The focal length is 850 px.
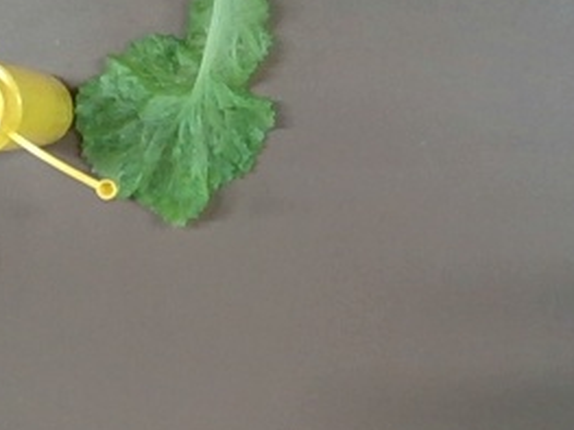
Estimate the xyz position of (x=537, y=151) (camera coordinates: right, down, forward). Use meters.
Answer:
(0.163, -0.041, 0.568)

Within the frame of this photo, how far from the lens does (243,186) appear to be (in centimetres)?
56.2

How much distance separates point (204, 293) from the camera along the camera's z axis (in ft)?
1.867

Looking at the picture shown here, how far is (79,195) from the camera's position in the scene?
55.7 cm

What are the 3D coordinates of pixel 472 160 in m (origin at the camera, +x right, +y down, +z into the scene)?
(0.120, -0.035, 0.567)

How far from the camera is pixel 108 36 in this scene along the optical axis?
546mm

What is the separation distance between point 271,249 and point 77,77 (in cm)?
17.1

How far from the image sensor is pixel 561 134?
0.568 meters

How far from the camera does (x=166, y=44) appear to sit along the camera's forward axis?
54.4 centimetres

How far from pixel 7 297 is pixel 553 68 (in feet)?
1.283

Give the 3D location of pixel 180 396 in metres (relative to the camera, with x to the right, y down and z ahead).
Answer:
(-0.074, 0.126, 0.577)

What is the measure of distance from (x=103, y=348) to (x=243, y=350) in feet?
0.315

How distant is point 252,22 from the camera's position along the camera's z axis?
52.4cm

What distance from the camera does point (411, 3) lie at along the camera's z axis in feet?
1.813

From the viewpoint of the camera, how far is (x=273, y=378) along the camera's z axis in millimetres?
578

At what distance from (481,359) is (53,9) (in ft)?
1.206

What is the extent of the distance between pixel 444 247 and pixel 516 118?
0.095m

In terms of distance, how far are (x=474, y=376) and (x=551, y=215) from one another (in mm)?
120
